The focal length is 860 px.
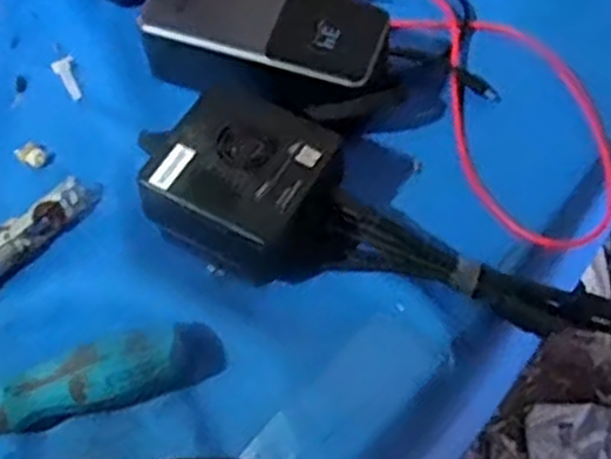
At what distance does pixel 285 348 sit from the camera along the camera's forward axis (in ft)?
1.343

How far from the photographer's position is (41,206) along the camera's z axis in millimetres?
441

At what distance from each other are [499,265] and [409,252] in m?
0.053

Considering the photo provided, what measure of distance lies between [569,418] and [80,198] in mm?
744

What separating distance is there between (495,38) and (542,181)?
90 millimetres

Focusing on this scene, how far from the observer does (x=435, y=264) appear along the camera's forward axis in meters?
0.423

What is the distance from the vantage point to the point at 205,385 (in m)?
0.404

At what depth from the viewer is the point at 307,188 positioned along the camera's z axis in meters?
0.420

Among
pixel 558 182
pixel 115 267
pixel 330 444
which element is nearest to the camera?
pixel 330 444

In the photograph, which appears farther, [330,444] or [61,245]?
[61,245]

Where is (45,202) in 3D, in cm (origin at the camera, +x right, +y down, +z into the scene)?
(-13.2, -1.4, 44.1)

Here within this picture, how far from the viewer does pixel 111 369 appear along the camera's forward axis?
385 mm

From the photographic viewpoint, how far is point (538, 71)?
1.619ft

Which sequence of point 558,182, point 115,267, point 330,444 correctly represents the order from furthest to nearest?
1. point 558,182
2. point 115,267
3. point 330,444

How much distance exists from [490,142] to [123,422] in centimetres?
24.9

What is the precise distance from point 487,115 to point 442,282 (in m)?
0.118

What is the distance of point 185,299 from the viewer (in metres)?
0.421

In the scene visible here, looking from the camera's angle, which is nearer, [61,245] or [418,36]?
[61,245]

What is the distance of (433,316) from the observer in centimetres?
41.3

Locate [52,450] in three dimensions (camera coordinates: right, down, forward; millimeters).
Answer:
(-115, 100, 392)

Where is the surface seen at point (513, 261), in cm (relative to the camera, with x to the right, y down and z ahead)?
(10.7, 1.6, 43.9)

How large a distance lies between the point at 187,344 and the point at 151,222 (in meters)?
0.076

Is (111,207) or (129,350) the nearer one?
(129,350)
